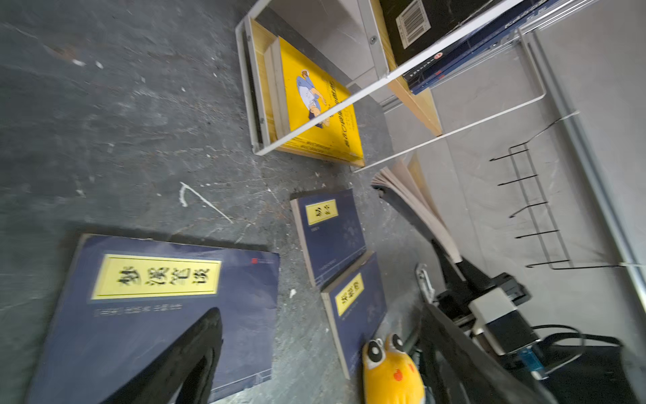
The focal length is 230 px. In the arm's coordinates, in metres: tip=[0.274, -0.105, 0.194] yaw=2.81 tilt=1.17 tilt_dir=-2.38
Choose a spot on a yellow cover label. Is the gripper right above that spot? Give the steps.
Yellow cover label: pixel (131, 275)
Spot straight below the gripper: (171, 324)
Gap right in the image ≈ -0.040 m
Gap up in the image ≈ 0.033 m
Image right, in the arm's axes = (cos(yaw), sin(yaw)) = (cos(2.81), sin(2.81)) = (-0.946, 0.326)
Image up, in the arm's axes = (-sin(yaw), cos(yaw)) = (-0.326, -0.946)
Move = gap right * image right + gap up * image up = -0.040 * (-0.946, 0.326) + 0.033 * (-0.326, -0.946) = (0.027, -0.044) m
Goal = tip + move = (0.274, -0.105) + (0.027, -0.044) = (0.301, -0.149) m
Length of the move = sqrt(0.027^2 + (-0.044)^2) = 0.052 m
Lined up (within 0.02 m)? 0.052 >= 0.02, so no
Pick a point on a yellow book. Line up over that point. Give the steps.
Yellow book: pixel (306, 91)
Spot straight below the gripper: (171, 324)
Gap right in the image ≈ 0.088 m
Gap up in the image ≈ 0.301 m
Image right, in the arm's axes = (cos(yaw), sin(yaw)) = (cos(2.81), sin(2.81)) = (-0.946, 0.326)
Image up, in the arm's axes = (-sin(yaw), cos(yaw)) = (-0.326, -0.946)
Move = gap right * image right + gap up * image up = 0.088 * (-0.946, 0.326) + 0.301 * (-0.326, -0.946) = (-0.181, -0.256) m
Goal = tip + move = (0.274, -0.105) + (-0.181, -0.256) = (0.093, -0.361) m
Length of the move = sqrt((-0.181)^2 + (-0.256)^2) = 0.314 m
Lined up before the move (within 0.02 m)? 0.314 >= 0.02, so no
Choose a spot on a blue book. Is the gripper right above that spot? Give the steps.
Blue book: pixel (328, 225)
Spot straight below the gripper: (171, 324)
Gap right in the image ≈ 0.218 m
Gap up in the image ≈ 0.146 m
Image right, in the arm's axes = (cos(yaw), sin(yaw)) = (cos(2.81), sin(2.81)) = (-0.946, 0.326)
Image up, in the arm's axes = (-sin(yaw), cos(yaw)) = (-0.326, -0.946)
Move = gap right * image right + gap up * image up = 0.218 * (-0.946, 0.326) + 0.146 * (-0.326, -0.946) = (-0.254, -0.067) m
Goal = tip + move = (0.274, -0.105) + (-0.254, -0.067) = (0.020, -0.172) m
Length of the move = sqrt((-0.254)^2 + (-0.067)^2) = 0.263 m
Lined up (within 0.02 m)? 0.263 >= 0.02, so no
